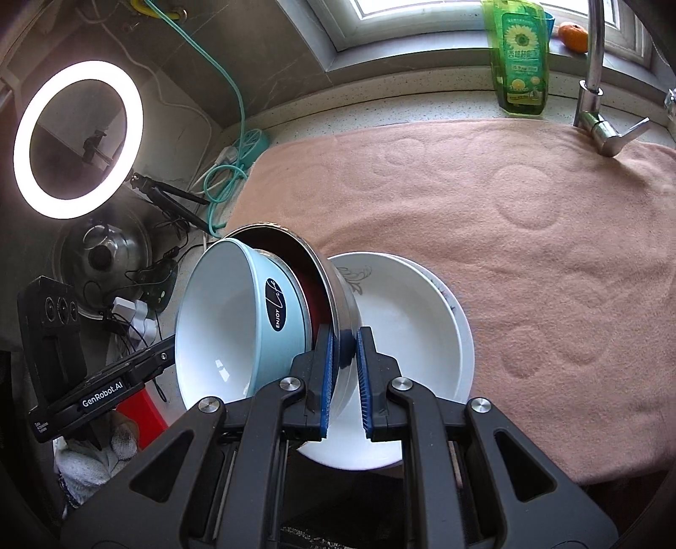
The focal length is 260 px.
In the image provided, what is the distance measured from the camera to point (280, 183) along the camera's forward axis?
0.39m

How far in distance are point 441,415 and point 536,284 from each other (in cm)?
20.0

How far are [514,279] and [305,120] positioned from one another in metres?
0.51

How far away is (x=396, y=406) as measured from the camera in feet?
0.23

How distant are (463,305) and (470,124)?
247 mm

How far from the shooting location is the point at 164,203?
409mm

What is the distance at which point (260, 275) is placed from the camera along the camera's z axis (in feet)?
0.36

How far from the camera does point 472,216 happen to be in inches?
9.36

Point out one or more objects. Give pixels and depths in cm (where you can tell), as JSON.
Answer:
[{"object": "pale blue bowl", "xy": [220, 321], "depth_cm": 16.2}, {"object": "green soap bottle", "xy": [520, 63]}, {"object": "deep white plate", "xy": [414, 330], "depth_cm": 20.3}, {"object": "pot lid", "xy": [106, 254]}, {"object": "ring light", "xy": [76, 139]}, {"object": "steel bowl", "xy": [338, 287]}]

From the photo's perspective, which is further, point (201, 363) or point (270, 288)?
point (201, 363)

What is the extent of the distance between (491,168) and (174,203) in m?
0.52

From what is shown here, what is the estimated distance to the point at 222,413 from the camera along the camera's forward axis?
0.06 metres

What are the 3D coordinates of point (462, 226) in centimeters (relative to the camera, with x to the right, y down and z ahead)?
(12.3, -4.1, 23.9)

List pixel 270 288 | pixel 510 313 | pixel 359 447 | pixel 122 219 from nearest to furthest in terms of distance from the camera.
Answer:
pixel 270 288 → pixel 359 447 → pixel 510 313 → pixel 122 219

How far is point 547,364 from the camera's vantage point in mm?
161

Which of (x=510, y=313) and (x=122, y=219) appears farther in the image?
(x=122, y=219)

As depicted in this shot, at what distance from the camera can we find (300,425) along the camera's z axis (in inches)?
2.49

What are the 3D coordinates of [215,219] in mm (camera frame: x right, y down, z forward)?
(-262, -102, 502)
